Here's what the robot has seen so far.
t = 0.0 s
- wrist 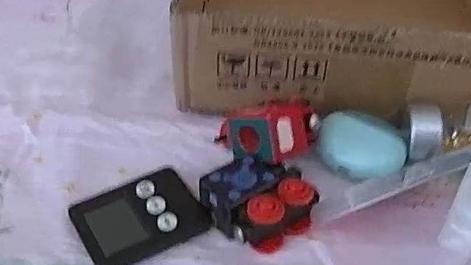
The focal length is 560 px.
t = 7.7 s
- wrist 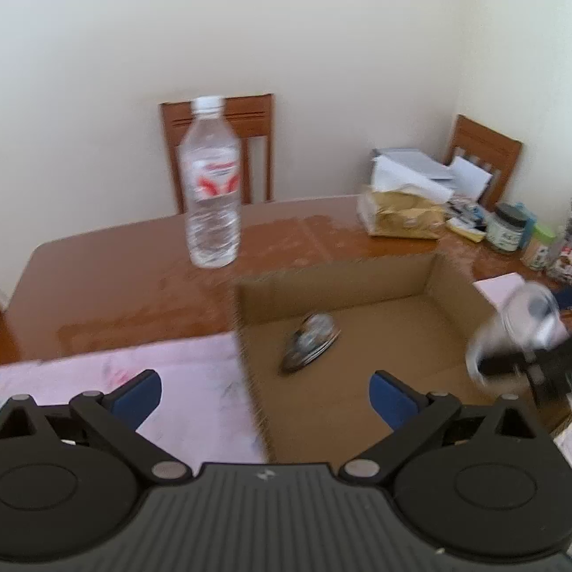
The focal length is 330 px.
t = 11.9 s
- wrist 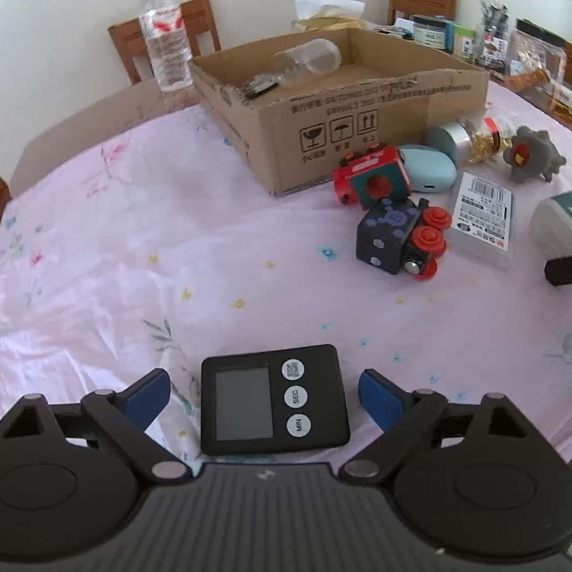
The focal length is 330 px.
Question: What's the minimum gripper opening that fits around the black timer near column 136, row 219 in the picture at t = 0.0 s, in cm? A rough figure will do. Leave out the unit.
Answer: 7

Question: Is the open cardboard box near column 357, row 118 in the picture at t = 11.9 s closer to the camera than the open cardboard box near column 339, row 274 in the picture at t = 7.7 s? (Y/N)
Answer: Y

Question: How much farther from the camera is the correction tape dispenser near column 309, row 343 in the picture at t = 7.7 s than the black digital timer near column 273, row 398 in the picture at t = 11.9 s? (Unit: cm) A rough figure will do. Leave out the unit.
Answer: 16

